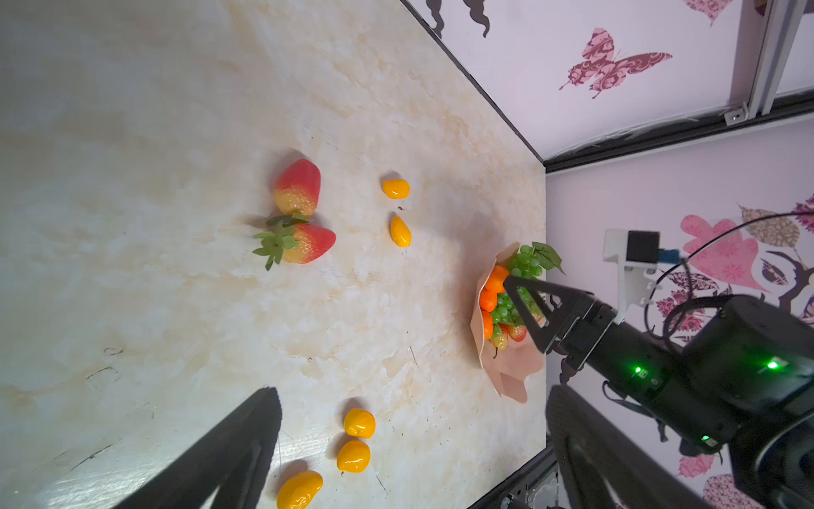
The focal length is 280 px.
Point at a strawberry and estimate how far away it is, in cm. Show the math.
Location: (298, 183)
Edge pixels: (294, 212), (299, 160)
Span in pixels = √((299 − 294)² + (212 − 160)²) = 52 px
Actual span ≈ 4.9 cm
Depth = focal length × actual span ÷ span in pixels = 280 × 4.9 ÷ 52 = 26.4 cm
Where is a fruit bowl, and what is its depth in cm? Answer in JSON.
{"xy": [515, 363], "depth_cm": 53.2}
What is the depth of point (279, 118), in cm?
27.7
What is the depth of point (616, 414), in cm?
69.3
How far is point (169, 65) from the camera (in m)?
0.22
